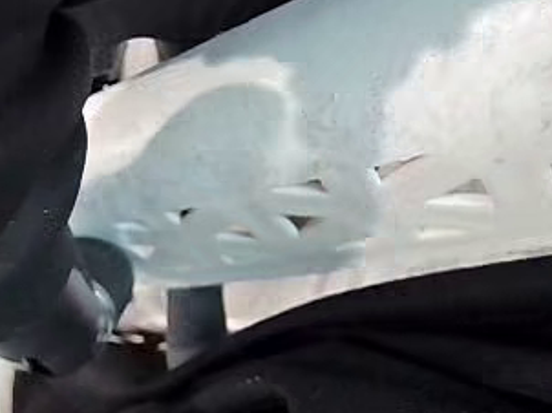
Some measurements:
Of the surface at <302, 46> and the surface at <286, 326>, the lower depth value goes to the surface at <302, 46>.
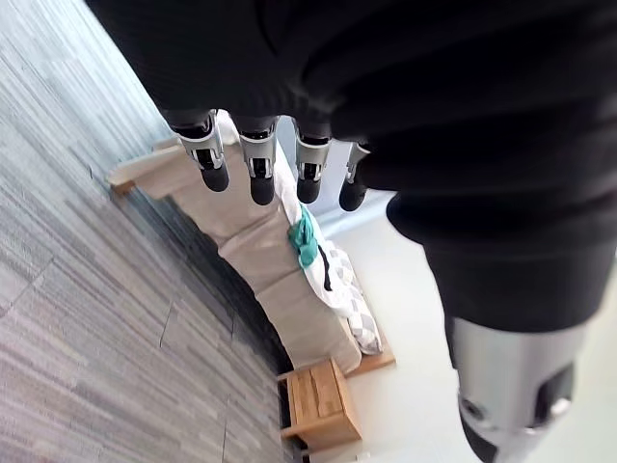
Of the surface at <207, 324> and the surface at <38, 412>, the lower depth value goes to the surface at <38, 412>.
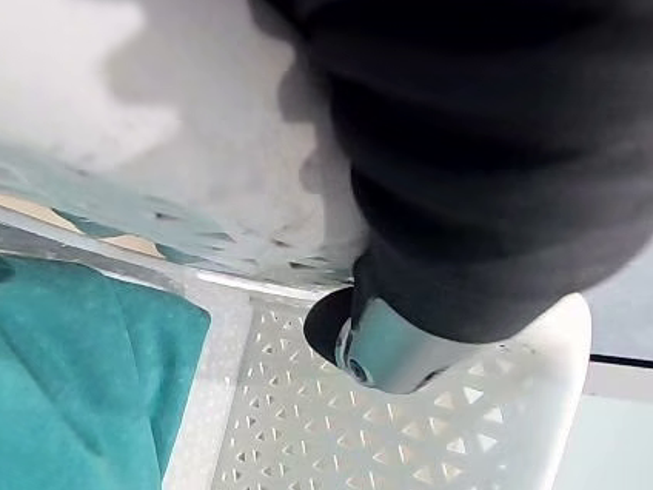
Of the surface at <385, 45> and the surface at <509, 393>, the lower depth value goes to the surface at <385, 45>.
